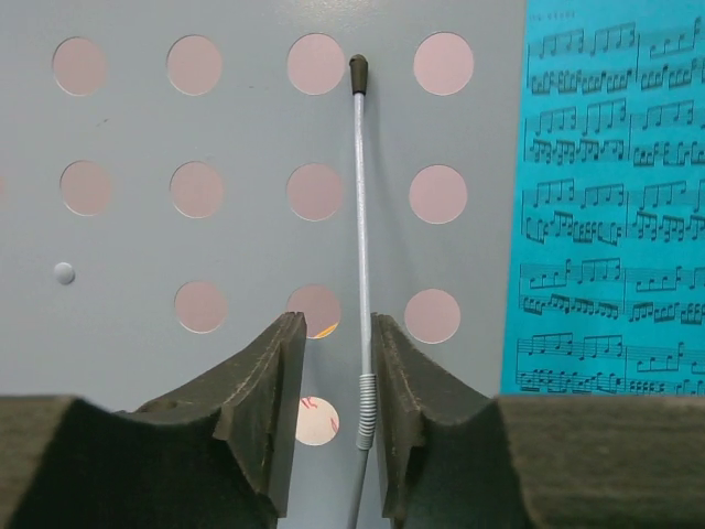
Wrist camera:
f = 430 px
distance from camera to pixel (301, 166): 15.6 cm
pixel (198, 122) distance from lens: 15.8 cm
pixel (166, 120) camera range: 15.8 cm
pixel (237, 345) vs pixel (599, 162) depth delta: 2.2 cm
